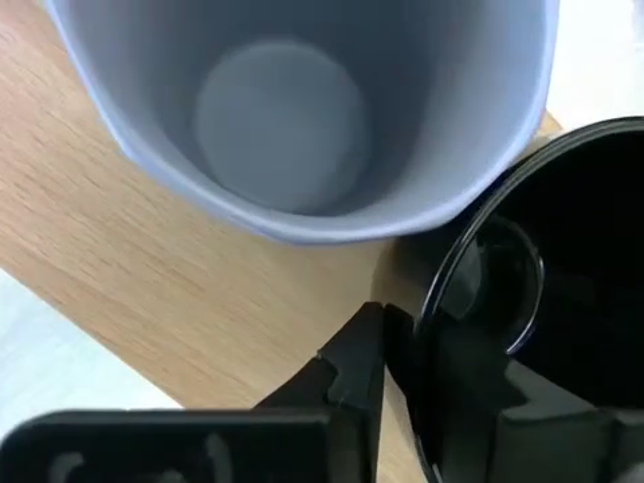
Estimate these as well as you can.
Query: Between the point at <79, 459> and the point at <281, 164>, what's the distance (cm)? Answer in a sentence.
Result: The estimated distance from the point at <281, 164> to the point at <79, 459> is 14.6 cm.
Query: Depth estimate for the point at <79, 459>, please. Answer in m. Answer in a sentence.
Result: The point at <79, 459> has a depth from the camera of 0.037 m.
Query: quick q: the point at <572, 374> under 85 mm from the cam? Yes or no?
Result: No
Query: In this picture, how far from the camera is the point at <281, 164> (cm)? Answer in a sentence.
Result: From the viewpoint of this photo, the point at <281, 164> is 17.5 cm away.
